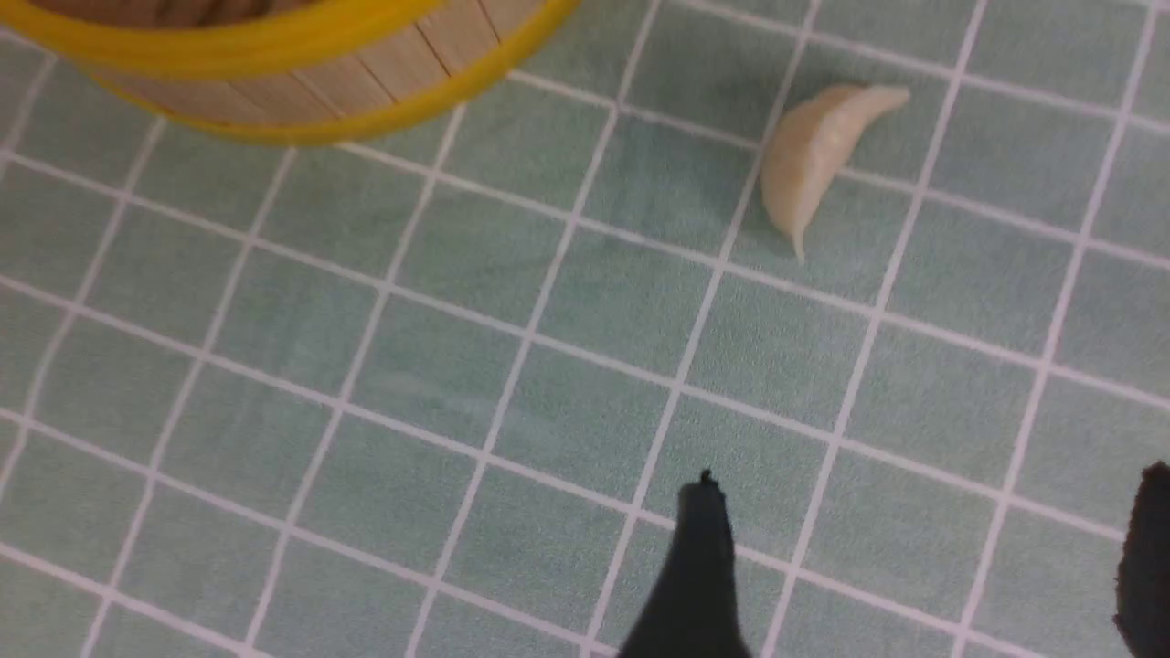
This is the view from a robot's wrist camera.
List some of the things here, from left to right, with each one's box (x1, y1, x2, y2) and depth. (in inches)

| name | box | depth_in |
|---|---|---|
| yellow rimmed basket | [0, 0, 578, 143] | 8.7 |
| garlic clove | [760, 84, 909, 263] | 9.0 |

